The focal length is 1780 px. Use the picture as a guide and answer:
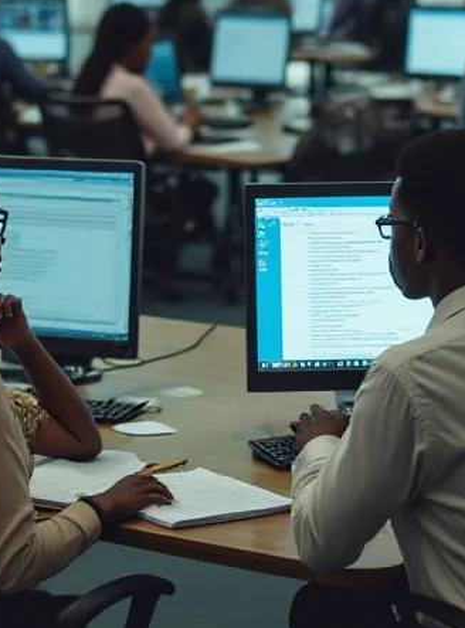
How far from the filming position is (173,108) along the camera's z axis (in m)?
7.87

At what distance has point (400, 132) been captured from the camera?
6117 mm

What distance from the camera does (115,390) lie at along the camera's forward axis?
11.1 feet

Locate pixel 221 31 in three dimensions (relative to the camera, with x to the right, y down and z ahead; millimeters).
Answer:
(-50, -1327, 8338)

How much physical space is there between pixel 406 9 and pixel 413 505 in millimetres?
8404

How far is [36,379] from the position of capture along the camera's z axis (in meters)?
2.89

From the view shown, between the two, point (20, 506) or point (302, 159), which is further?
point (302, 159)

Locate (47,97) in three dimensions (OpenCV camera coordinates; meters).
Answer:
(-0.70, -0.82, 6.74)

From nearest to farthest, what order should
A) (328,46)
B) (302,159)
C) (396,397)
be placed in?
(396,397) < (302,159) < (328,46)

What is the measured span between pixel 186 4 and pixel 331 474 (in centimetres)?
763

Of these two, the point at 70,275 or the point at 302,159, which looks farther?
the point at 302,159

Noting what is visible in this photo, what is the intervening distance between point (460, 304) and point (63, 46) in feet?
25.5

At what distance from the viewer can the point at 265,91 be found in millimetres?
8394

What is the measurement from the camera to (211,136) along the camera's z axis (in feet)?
23.2

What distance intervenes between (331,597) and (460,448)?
43 centimetres

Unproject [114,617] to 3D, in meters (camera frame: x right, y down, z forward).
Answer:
(-0.27, 0.68, 4.07)

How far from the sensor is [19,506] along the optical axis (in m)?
2.36

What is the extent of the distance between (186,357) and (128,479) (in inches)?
37.0

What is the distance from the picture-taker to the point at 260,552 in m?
2.54

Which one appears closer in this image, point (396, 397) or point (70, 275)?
point (396, 397)

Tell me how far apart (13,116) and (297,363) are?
4626mm

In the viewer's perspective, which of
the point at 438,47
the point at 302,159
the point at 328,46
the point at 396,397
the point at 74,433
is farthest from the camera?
the point at 328,46

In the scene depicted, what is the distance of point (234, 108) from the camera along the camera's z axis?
814 cm
